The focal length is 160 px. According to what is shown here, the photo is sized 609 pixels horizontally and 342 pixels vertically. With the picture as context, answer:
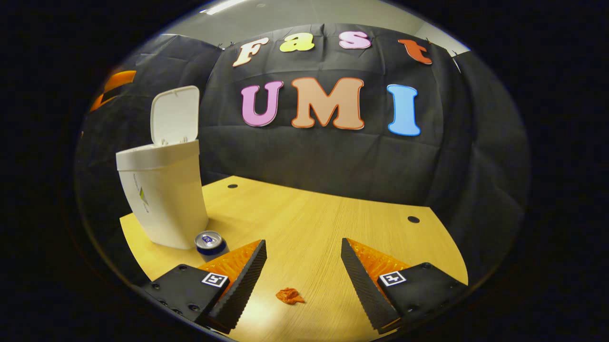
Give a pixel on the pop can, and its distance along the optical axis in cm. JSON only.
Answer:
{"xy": [210, 243], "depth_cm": 19.3}

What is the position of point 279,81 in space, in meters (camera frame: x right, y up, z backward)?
(-0.119, 0.672, -0.695)

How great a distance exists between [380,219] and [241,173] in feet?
2.685

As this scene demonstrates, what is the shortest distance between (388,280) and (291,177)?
2.522ft

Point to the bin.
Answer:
(164, 199)

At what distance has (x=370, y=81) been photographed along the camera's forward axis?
1.748 feet

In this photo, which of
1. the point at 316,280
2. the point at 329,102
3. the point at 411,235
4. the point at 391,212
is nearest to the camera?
the point at 316,280

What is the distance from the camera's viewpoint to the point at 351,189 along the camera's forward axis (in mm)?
717

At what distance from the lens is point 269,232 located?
0.396 metres

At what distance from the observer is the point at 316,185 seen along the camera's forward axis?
0.779 m

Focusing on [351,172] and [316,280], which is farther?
[351,172]

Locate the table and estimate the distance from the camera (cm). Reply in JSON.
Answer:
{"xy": [333, 223], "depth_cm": 45.7}

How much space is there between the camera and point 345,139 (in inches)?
26.17

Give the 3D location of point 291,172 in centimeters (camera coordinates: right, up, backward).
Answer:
(-4.3, 8.3, -81.0)

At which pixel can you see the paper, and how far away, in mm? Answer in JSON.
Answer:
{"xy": [289, 295], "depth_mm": 204}

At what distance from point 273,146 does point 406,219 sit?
2.416 feet

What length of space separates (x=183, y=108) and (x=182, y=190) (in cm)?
28.4

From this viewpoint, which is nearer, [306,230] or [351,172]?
[306,230]

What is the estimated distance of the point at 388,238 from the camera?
0.374 meters

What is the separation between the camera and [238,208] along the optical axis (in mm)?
509

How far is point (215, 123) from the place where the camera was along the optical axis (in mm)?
907
